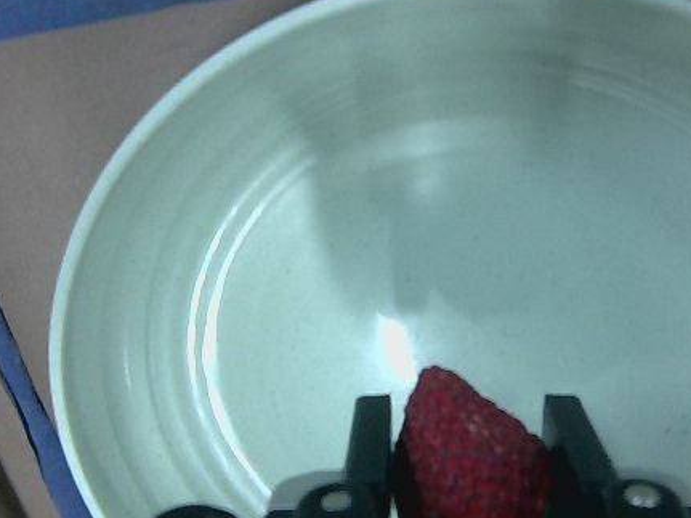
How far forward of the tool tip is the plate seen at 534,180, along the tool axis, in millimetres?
18 mm more.
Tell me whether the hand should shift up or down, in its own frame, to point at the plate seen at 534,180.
Move up.
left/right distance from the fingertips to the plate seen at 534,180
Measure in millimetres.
Probably 14 mm right.
